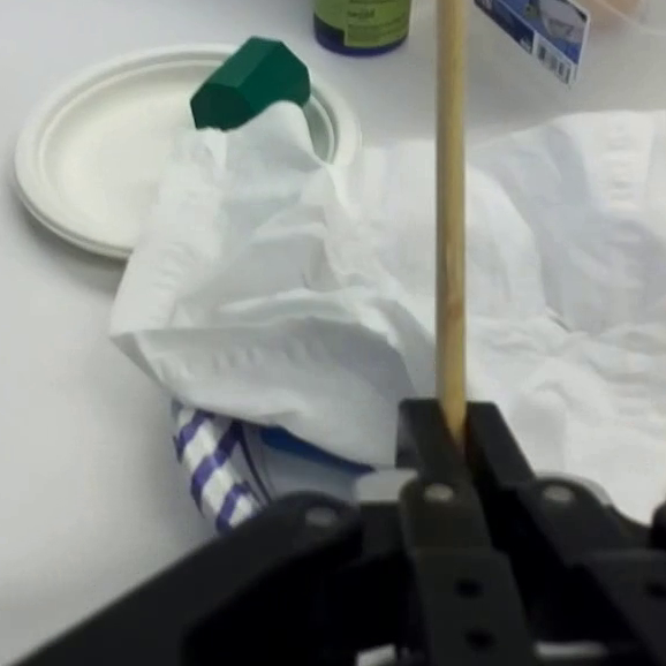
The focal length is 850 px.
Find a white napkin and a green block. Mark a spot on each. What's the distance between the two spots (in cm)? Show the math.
White napkin: pixel (570, 325), depth ≈ 24.4 cm
Green block: pixel (258, 77), depth ≈ 36.2 cm
Offset across the image ≈ 14.7 cm
Depth offset = 36.2 − 24.4 = 11.8 cm
Total distance = √(offset across the image² + depth offset²) = √(14.7² + 11.8²) = 18.9 cm
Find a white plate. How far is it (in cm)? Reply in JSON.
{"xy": [99, 135], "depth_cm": 39.0}
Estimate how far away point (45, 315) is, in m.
0.324
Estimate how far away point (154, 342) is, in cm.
24.3
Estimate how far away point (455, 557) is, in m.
0.104
